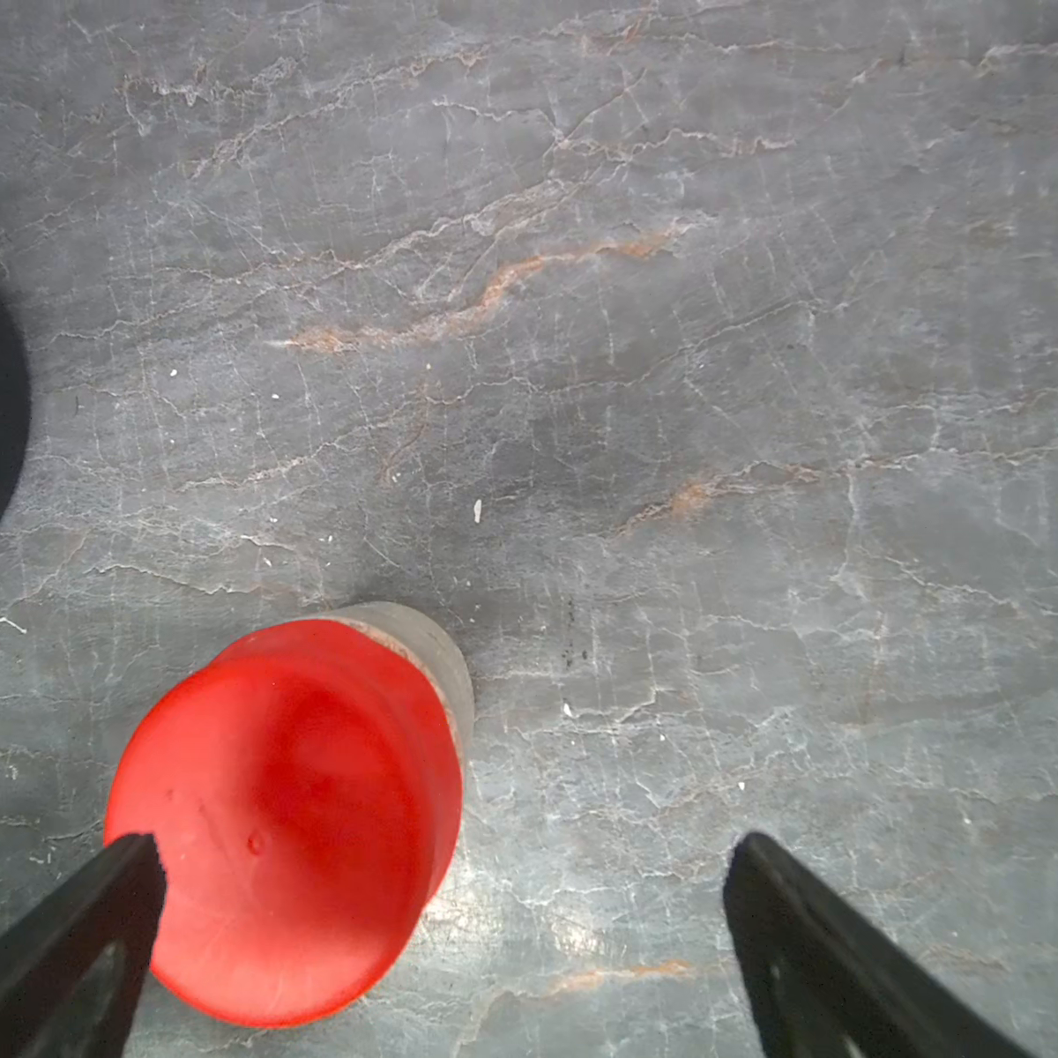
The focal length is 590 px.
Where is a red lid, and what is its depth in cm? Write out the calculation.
Position in the image: (289, 773)
Endpoints: (132, 738), (425, 901)
Apparent span = sqrt((425 - 132)^2 + (901 - 738)^2) = 335 px
Actual span ≈ 6.3 cm
Distance = focal length * actual span / apparent span = 590 * 6.3 / 335 = 11.1 cm
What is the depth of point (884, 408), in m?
0.234
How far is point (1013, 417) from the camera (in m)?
0.230
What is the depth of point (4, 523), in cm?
25.9
